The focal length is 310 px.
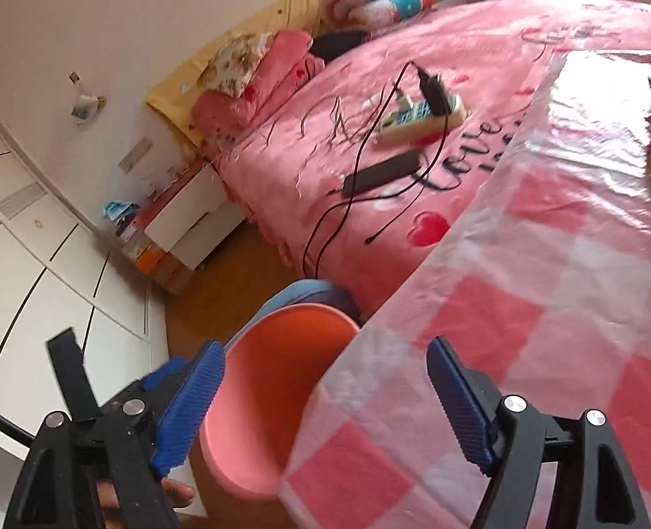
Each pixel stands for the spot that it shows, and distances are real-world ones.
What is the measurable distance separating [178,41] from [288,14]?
0.75 meters

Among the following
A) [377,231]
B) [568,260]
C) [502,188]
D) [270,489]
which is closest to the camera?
[568,260]

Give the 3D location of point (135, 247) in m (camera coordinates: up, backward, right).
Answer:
(0.099, -1.582, -1.123)

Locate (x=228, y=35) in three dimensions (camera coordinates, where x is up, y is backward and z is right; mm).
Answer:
(1470, -1524, -632)

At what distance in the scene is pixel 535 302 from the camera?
0.14 meters

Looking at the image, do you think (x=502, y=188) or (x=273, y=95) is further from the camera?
(x=273, y=95)

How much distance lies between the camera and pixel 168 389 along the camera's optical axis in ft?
0.26

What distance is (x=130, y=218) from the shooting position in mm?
1568

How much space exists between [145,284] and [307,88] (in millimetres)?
1569

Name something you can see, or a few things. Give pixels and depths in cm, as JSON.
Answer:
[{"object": "pink bedspread", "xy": [478, 54], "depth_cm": 62.2}]

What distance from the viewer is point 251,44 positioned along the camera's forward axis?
120.0cm

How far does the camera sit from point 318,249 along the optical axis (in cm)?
51.6

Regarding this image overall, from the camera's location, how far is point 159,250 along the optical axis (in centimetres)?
162.9

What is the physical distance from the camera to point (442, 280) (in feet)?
0.61

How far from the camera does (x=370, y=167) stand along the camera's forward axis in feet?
1.72

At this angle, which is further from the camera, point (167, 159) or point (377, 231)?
point (167, 159)

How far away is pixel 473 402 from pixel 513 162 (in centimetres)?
21.6

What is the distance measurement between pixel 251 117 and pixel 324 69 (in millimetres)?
509
